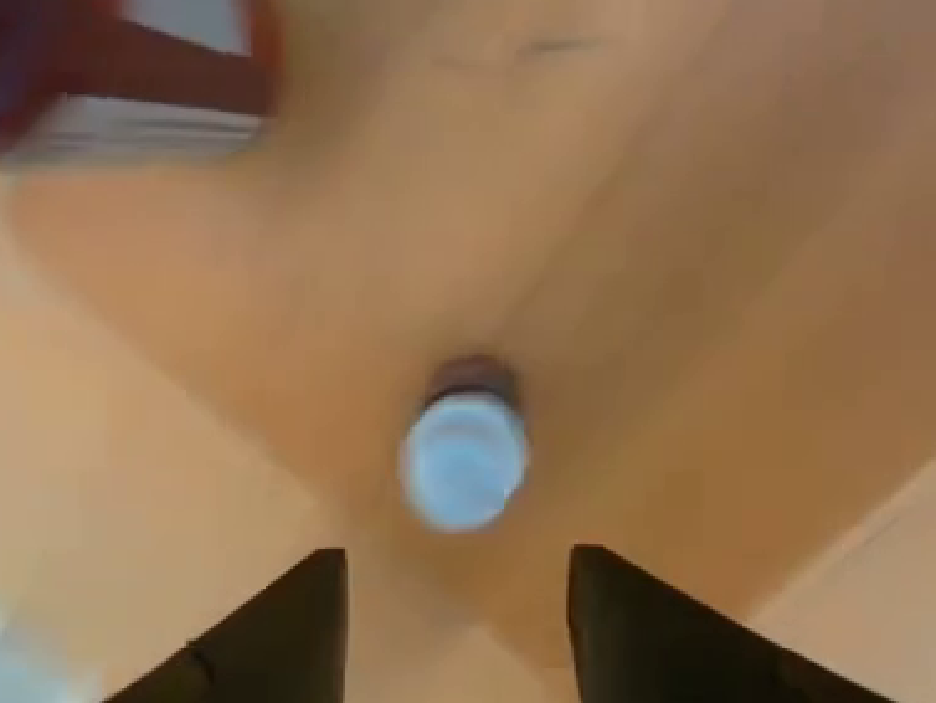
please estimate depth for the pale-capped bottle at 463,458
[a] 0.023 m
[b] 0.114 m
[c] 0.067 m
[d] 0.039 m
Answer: [b]
